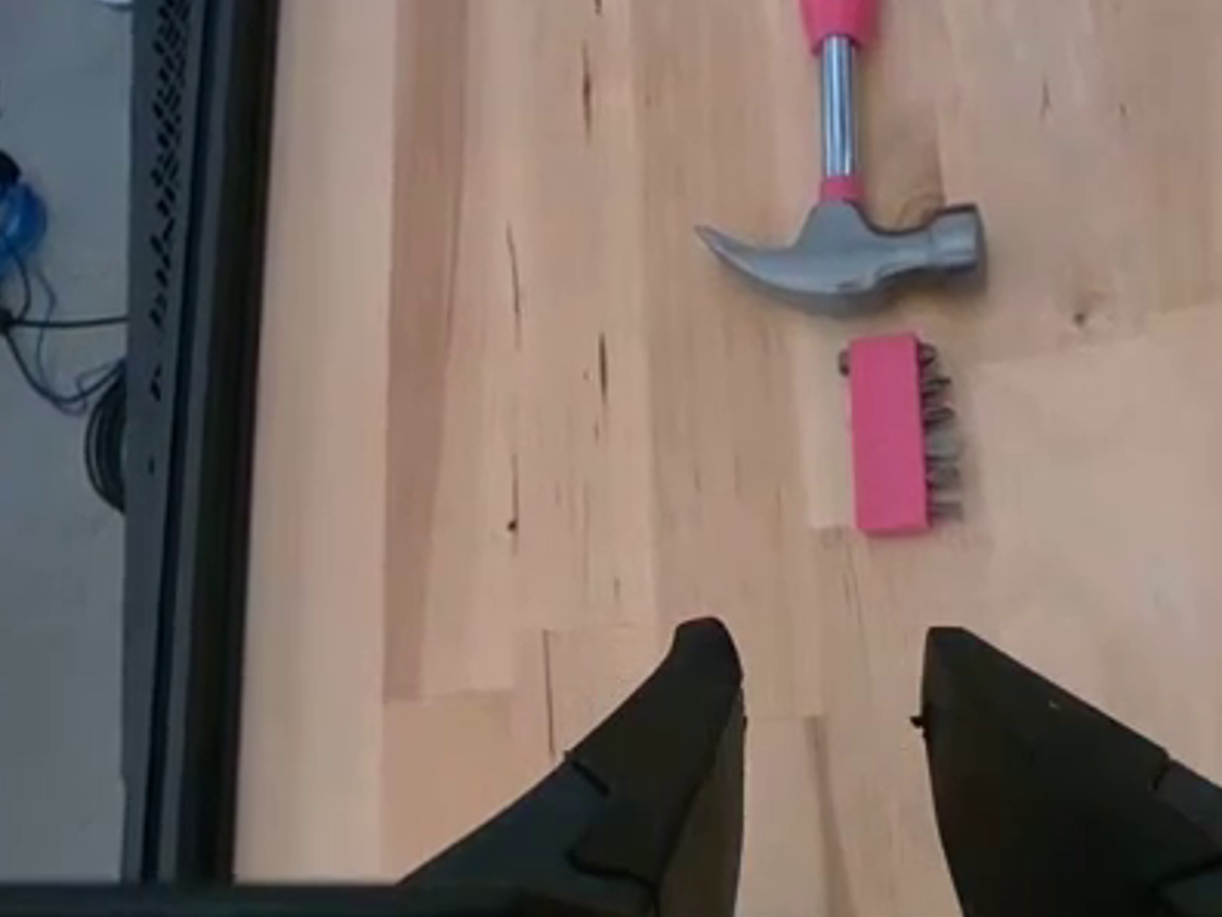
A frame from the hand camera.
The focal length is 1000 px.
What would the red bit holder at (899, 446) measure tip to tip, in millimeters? 50 mm
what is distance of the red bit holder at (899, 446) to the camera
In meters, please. 0.25 m
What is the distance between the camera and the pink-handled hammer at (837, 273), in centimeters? 25 cm
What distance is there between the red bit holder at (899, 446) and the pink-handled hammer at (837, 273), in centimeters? 5 cm
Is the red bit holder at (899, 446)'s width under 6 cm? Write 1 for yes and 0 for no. 1
